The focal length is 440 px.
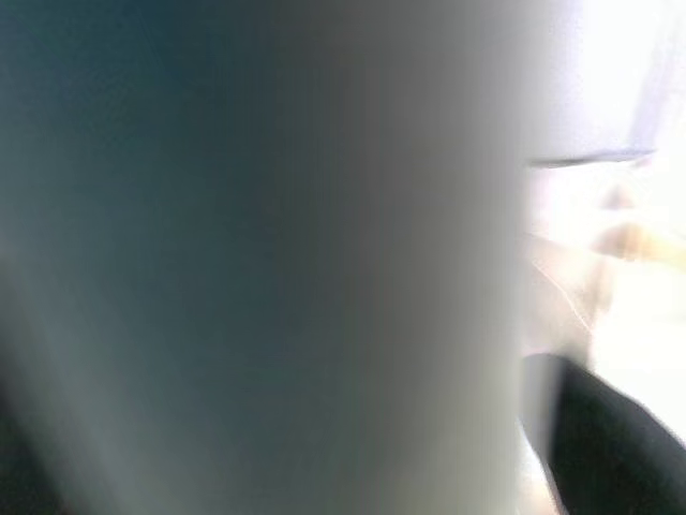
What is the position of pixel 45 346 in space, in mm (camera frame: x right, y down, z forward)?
(-42, 13, 61)

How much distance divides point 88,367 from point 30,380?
0.042ft

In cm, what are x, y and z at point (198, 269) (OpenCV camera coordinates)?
(-1.7, 0.2, 5.1)

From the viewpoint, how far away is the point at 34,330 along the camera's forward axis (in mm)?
61

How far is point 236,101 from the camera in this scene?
0.154 feet

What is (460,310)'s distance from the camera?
0.055 metres

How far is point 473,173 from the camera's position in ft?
0.167

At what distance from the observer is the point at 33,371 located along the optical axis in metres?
0.063

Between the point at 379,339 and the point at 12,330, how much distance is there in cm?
5.3

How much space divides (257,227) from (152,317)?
0.018m

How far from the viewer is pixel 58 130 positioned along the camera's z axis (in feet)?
0.171

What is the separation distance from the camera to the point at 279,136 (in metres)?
0.048

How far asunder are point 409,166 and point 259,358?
0.029 meters

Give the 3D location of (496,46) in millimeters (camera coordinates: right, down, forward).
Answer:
(17, -23, 48)

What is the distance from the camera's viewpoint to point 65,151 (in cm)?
5.2

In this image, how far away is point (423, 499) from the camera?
6.1cm
